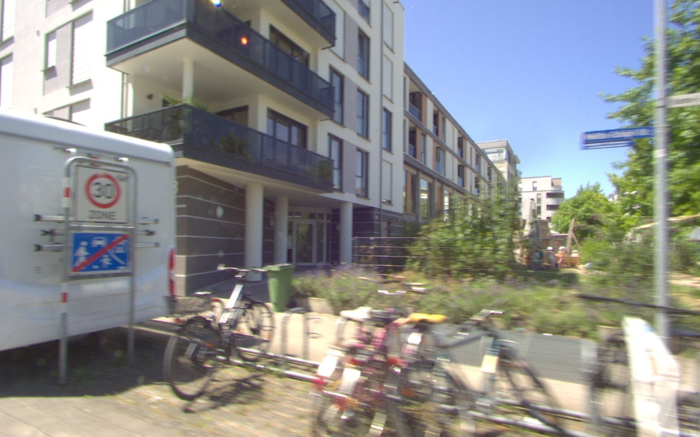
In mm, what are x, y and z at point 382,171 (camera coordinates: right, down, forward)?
(1760, -2426, 21152)

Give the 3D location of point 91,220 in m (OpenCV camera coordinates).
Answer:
(-2.78, 0.02, 4.12)

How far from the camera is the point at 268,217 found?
1730 centimetres

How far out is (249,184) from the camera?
12957mm

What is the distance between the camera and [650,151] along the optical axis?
30.0ft

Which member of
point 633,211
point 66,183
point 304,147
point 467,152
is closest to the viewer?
point 66,183

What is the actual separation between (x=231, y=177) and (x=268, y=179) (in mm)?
1166

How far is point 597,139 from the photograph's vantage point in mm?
5758

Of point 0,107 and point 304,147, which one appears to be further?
point 304,147

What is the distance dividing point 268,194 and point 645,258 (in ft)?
40.4

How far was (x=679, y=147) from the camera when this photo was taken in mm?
8387

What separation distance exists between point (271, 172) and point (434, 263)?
5992 millimetres

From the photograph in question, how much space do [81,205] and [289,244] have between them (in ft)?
52.9

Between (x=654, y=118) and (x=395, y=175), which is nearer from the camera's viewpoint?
(x=654, y=118)

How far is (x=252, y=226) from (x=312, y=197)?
415 centimetres

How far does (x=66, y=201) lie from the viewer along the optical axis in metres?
3.90

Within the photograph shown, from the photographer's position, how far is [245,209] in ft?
47.1

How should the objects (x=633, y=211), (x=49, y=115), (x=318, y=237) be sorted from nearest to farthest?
(x=49, y=115), (x=318, y=237), (x=633, y=211)

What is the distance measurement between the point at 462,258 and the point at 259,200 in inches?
289

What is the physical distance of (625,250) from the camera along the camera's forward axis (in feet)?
23.4

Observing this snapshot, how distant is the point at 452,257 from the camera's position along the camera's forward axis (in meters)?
8.98

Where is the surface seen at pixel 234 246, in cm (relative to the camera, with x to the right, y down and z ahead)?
(-399, 95, 1334)

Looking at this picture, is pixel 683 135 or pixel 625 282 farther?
pixel 683 135
